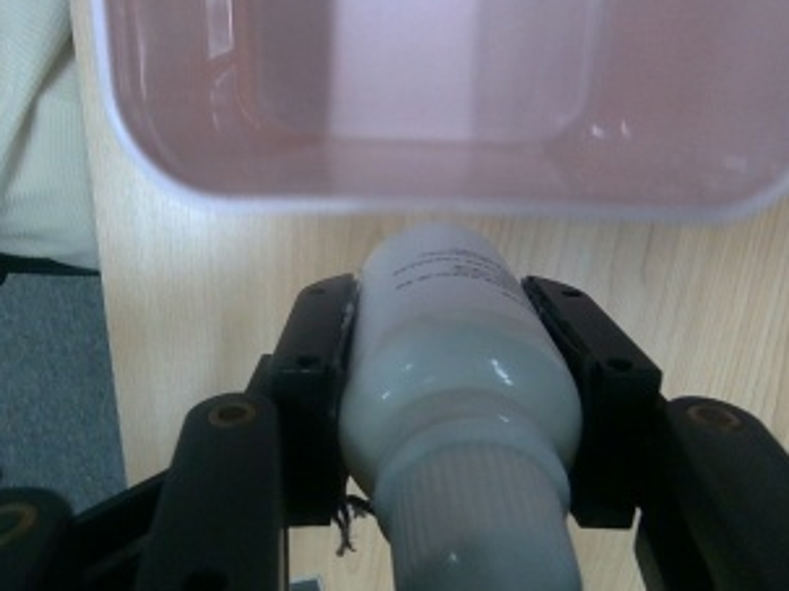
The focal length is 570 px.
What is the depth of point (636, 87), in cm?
23.7
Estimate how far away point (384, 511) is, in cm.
6.5
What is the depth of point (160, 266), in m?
0.258
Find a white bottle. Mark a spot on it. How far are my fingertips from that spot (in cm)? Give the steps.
Where the fingertips would meet: pixel (426, 332), depth ≈ 11.2 cm
White bottle: pixel (462, 415), depth ≈ 6.6 cm
Ahead = object depth - fingertip depth = 6.6 - 11.2 = -4.6 cm
Right of the fingertips ≈ 0.1 cm
Down from the fingertips ≈ 0.7 cm
Distance = sqrt(ahead^2 + right^2 + down^2) = sqrt((-4.6)^2 + 0.1^2 + 0.7^2) = 4.7 cm
